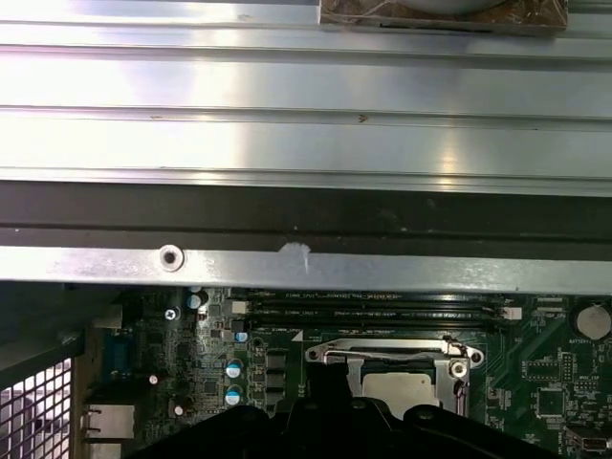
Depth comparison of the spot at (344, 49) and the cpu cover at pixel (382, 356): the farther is the spot at (344, 49).
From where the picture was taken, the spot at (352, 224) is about 70 millimeters away.
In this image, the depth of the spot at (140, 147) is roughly 248 millimeters.
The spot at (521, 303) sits 218 millimeters from the camera.
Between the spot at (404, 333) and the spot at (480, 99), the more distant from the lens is the spot at (480, 99).
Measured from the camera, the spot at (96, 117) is 247 millimeters away.
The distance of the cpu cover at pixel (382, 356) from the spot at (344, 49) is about 194 millimeters.
